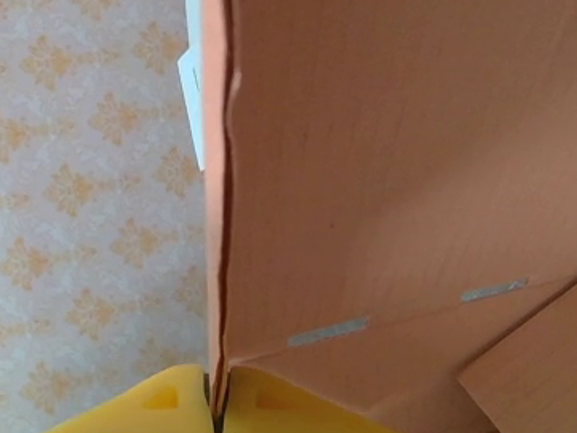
> In this picture, how far from the camera is the box at pixel 425,74? A rough figure will do.
~8 centimeters
> The spot at pixel 378,291 closer than the spot at pixel 398,422?
yes
> Let me check the distance from the box at pixel 425,74 to the spot at pixel 378,291. A rough figure will do.
~4 centimeters
> Estimate the camera's range to the spot at pixel 282,341. A rough figure will do.
~10 centimeters
> Find the depth of the spot at pixel 509,194. A rough figure will do.
~10 centimeters
> How far does the camera sit from the spot at pixel 339,272? A rough figure will do.
~10 centimeters
> i need the depth for the spot at pixel 448,246
A rough figure will do.
~10 centimeters
